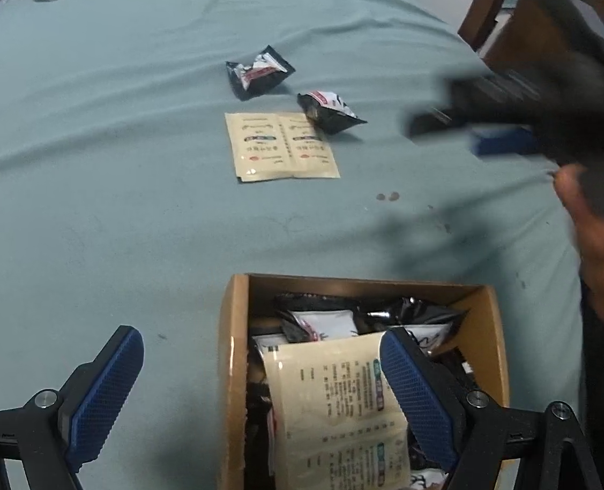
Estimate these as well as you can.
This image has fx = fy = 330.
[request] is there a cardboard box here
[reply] yes
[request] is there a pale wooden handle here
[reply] no
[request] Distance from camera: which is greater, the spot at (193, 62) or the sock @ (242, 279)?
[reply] no sock in view
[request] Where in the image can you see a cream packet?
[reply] (282, 145)
